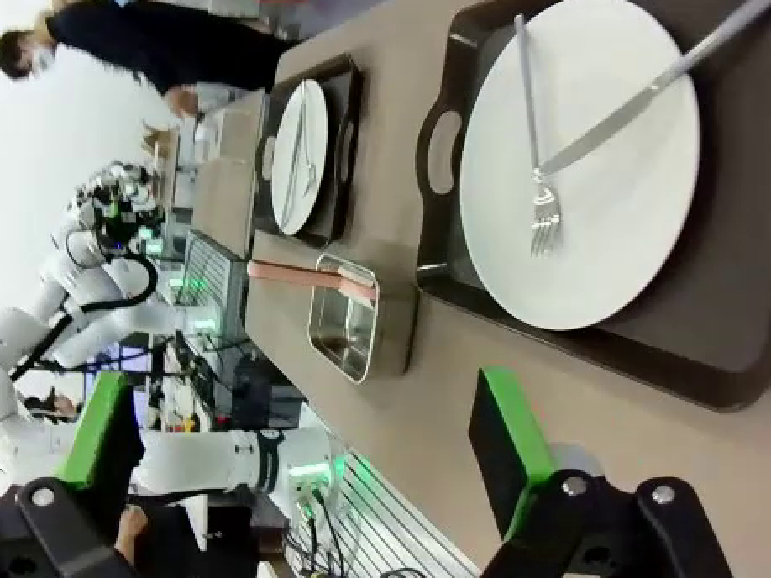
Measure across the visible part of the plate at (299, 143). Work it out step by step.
Real size ≈ 26.5 cm
Edges: (292, 234), (307, 80)
Apparent size = √((307 - 292)² + (234 - 80)²) = 155 px
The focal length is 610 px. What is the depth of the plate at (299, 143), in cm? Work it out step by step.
Depth = focal length × real size / apparent size = 610 × 26.5 / 155 = 104.3 cm
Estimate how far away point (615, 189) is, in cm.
39.8
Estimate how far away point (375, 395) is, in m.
0.730
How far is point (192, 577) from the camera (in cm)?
204.9
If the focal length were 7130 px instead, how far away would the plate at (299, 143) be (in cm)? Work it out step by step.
Depth = focal length × real size / apparent size = 7130 × 26.5 / 155 = 1219.0 cm
